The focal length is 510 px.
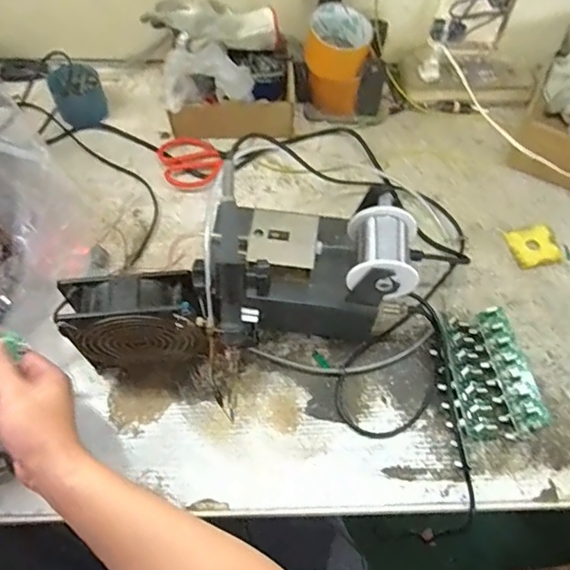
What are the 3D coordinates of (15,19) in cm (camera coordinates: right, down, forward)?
(-35.7, -34.9, 71.5)

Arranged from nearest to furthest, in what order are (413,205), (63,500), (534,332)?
(63,500) < (534,332) < (413,205)

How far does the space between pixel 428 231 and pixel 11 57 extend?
0.62 metres

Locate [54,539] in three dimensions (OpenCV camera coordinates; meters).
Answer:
(-0.328, 0.362, 0.692)

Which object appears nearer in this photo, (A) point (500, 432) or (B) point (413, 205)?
(A) point (500, 432)

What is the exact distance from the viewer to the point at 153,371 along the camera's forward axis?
0.52 m

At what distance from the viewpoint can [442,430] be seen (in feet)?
1.66

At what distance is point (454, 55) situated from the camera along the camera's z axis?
74.0cm

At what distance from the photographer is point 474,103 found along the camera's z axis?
726 mm

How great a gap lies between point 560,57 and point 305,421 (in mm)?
602

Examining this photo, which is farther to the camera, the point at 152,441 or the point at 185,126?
the point at 185,126

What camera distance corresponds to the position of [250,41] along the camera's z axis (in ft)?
2.17

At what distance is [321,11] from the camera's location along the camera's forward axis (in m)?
0.67

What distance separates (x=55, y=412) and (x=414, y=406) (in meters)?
0.34

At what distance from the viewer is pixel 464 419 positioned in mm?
490

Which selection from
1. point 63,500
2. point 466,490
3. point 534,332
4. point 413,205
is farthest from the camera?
point 413,205

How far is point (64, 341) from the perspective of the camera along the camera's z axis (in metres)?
0.54

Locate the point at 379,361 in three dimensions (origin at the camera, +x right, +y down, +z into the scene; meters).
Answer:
(0.101, 0.083, 0.541)

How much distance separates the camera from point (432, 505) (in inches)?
18.46

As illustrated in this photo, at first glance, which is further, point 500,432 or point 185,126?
point 185,126

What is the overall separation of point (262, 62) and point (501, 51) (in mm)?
347

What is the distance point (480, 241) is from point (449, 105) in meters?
0.22

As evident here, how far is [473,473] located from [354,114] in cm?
48.7
